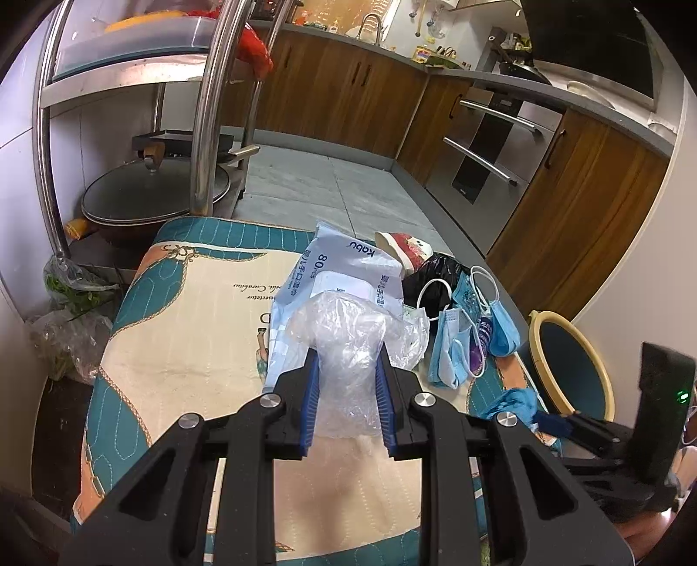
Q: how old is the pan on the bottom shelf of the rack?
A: Can't tell its age from a photo.
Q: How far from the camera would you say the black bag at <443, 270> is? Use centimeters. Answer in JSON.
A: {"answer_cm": 27.9}
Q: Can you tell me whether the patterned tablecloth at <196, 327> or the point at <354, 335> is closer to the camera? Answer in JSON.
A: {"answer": "point at <354, 335>"}
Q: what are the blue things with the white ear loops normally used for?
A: They're worn over the nose and mouth to filter germs and dust.
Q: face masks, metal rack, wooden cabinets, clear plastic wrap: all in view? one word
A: Yes
